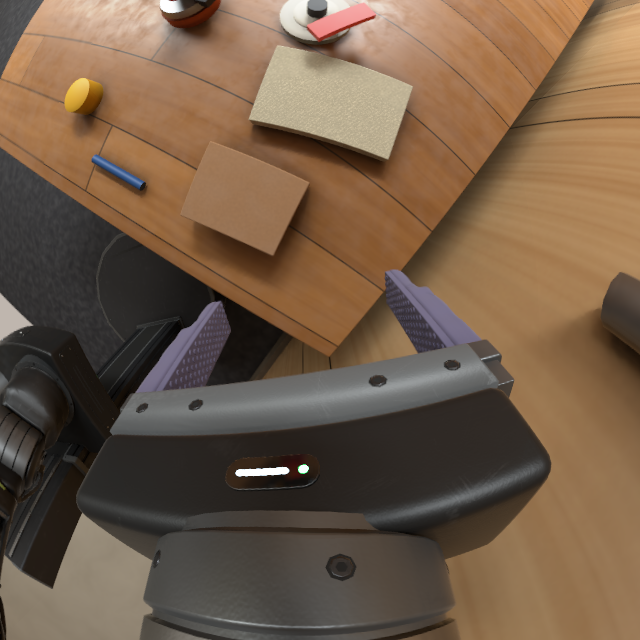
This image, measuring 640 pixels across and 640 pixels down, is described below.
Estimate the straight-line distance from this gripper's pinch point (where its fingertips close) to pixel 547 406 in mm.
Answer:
270

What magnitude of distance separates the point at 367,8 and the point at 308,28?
3.80 inches

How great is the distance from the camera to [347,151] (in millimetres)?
384

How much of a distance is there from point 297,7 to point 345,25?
112 mm

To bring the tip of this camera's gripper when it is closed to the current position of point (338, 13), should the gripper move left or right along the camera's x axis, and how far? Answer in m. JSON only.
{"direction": "right", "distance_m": 0.037}

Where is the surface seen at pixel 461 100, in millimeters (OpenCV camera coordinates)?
(247, -383, 334)

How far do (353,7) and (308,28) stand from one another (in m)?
0.08

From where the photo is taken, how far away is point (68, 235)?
3.411ft

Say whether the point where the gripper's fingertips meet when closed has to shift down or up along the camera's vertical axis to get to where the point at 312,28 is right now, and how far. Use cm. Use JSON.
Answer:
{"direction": "up", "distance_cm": 39.0}

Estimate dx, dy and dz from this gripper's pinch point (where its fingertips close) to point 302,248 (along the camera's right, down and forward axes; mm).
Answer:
(-19, -107, 269)

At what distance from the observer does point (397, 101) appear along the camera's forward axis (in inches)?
12.62

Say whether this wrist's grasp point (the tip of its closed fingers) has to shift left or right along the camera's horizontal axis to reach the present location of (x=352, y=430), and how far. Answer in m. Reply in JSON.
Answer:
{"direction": "right", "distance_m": 0.017}

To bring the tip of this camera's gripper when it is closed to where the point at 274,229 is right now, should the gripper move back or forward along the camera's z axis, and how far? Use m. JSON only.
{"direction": "forward", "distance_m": 0.195}

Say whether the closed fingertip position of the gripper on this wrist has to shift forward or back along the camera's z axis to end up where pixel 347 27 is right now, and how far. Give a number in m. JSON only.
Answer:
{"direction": "forward", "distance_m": 0.051}

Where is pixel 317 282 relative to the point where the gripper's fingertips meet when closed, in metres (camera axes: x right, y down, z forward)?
(0.006, -0.053, 0.297)

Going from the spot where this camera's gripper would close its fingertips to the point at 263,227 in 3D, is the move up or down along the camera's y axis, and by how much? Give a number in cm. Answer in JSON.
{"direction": "up", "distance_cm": 12.0}

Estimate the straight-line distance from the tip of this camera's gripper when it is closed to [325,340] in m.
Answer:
0.35

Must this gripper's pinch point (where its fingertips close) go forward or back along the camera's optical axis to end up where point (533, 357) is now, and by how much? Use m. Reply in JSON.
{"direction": "forward", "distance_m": 0.073}

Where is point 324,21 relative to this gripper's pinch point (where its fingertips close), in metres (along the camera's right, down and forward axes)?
(0.017, -0.403, 0.041)

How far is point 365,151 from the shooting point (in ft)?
1.18
